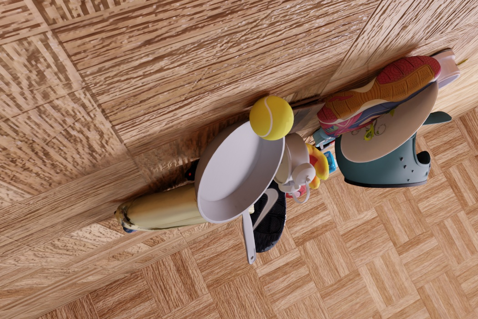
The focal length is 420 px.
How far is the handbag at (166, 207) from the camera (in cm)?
83.1
